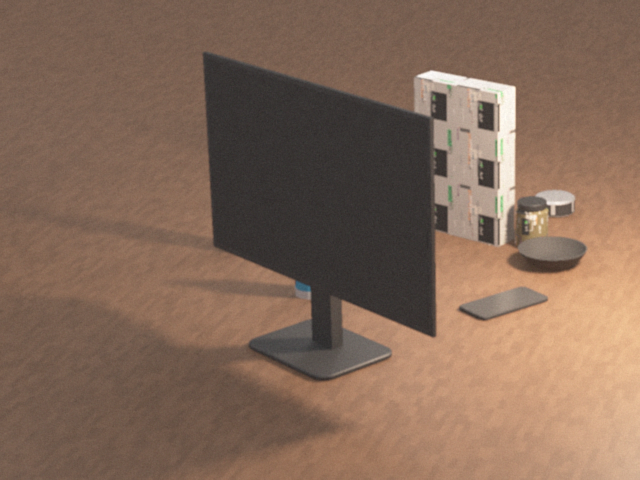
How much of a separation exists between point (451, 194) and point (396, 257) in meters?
0.76

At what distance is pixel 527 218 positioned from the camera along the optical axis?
3.67 meters

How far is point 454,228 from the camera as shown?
379.0 centimetres

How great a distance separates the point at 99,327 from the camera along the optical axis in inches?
134.00

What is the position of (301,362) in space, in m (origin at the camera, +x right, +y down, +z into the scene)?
(-0.032, 0.209, 3.202)

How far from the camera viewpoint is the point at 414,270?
3003 mm

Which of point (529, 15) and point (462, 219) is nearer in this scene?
point (462, 219)

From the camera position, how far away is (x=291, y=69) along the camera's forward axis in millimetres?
5065

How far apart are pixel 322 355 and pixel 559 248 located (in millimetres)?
664

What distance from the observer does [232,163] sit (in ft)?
10.92

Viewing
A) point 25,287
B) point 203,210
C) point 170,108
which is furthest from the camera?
point 170,108

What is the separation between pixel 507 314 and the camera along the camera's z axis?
3.40 m

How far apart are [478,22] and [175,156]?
4.782 ft

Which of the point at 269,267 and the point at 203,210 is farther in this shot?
the point at 203,210

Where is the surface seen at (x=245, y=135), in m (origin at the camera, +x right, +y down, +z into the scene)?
(-0.130, -0.183, 3.277)

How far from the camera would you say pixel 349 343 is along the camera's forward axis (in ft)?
10.73

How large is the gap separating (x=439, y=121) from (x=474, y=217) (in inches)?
8.03
